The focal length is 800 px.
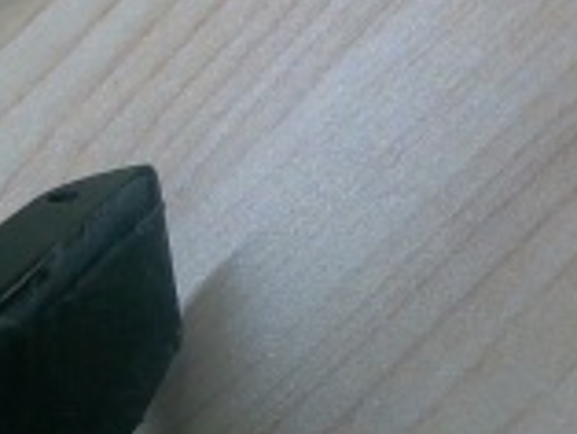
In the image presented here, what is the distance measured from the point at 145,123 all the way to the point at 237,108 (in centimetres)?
1.3

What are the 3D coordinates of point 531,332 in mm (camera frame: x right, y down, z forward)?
(29, 14, 94)

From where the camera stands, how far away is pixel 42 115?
121 millimetres

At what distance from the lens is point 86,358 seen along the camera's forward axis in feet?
0.253

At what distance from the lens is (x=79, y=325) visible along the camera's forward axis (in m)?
0.076

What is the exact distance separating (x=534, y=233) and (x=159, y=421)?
5.1cm

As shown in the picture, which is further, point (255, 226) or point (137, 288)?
point (255, 226)

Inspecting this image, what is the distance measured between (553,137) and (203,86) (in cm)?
4.9

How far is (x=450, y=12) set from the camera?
11.5cm

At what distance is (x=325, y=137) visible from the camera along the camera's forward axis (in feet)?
0.363

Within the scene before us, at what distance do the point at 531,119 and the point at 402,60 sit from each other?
0.067 feet

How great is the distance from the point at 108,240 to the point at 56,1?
0.198 feet

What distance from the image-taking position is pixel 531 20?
111 millimetres

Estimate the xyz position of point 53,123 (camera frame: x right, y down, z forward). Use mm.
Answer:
(-31, -13, 120)

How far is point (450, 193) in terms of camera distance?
0.103 m

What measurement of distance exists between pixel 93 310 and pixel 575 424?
0.175 feet

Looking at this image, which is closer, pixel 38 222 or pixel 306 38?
pixel 38 222

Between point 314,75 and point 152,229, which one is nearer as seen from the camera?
point 152,229

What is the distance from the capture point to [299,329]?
0.101 meters

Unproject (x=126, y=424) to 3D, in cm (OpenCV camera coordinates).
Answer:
(-1.5, 2.0, 8.3)

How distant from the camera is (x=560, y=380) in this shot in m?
0.091
